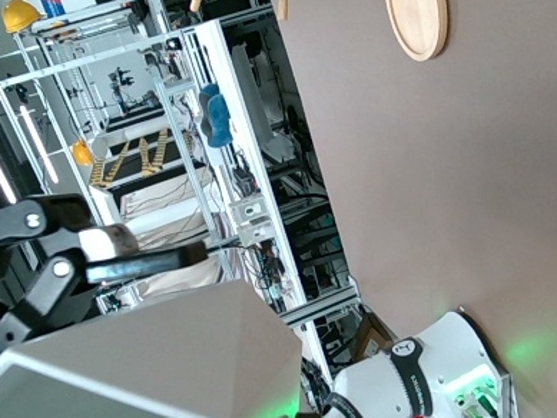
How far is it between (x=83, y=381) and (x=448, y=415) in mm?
866

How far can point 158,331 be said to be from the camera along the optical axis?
15.2 cm

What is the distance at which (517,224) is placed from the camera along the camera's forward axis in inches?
26.40

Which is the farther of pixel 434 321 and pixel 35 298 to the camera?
pixel 434 321

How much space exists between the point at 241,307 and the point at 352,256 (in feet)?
4.594

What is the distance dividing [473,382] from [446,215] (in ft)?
0.894

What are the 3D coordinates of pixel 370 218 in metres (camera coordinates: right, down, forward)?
(0.211, 0.022, 1.263)

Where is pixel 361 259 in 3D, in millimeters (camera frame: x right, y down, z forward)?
(223, 137, 1468)

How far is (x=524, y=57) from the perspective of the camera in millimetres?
561

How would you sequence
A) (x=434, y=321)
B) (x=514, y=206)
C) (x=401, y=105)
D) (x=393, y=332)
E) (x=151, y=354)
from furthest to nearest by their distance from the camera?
(x=393, y=332) > (x=434, y=321) > (x=401, y=105) > (x=514, y=206) > (x=151, y=354)

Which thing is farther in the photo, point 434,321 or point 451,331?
point 434,321

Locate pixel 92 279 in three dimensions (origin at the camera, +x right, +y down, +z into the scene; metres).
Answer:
(-0.082, 0.032, 0.251)

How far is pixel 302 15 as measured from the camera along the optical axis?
4.095 feet

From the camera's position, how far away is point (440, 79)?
74.6cm

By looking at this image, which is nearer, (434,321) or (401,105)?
(401,105)

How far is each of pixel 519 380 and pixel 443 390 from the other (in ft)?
0.390

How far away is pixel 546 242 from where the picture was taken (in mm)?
625

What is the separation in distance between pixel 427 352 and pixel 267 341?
785 mm

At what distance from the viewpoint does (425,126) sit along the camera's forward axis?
83.5 cm

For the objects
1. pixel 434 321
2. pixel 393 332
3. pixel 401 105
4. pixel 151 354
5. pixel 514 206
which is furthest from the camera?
pixel 393 332

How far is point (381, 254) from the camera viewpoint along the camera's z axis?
1278mm

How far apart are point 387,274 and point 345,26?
1.856ft

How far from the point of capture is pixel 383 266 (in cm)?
130.1
